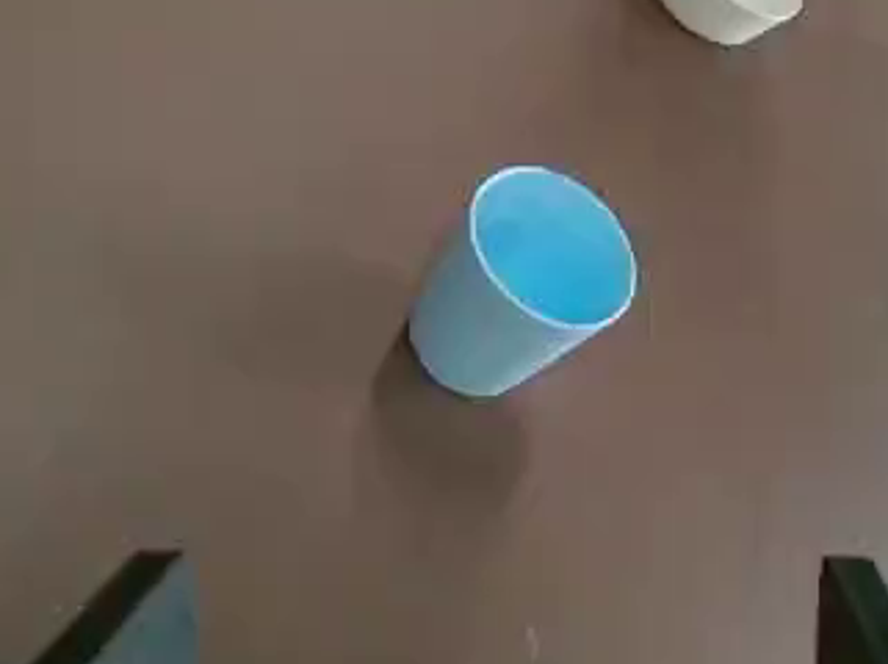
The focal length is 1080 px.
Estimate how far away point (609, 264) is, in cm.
44.9
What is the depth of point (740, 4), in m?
0.694
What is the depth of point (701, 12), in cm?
71.2
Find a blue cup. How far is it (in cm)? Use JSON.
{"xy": [538, 275], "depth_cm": 46.6}
